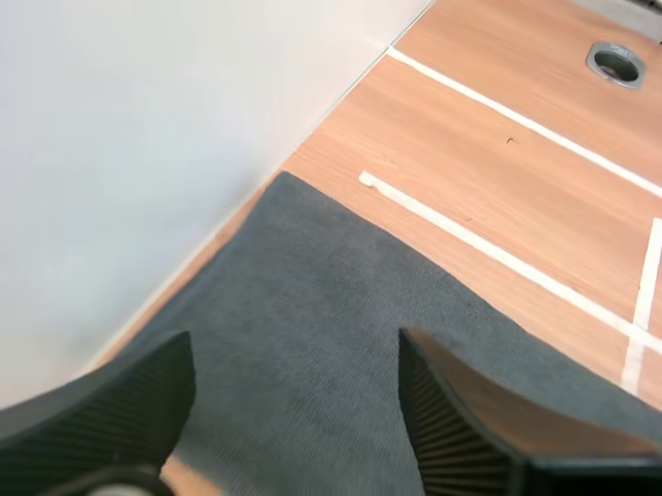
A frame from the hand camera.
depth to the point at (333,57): 30.4 centimetres.
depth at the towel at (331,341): 25.0 centimetres.
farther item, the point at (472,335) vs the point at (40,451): The point at (472,335).
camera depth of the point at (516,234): 32.9 centimetres.
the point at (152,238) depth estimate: 21.5 centimetres.
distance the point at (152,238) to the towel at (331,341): 12.0 centimetres.
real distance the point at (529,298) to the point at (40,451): 30.6 centimetres.
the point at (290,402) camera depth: 23.1 centimetres.
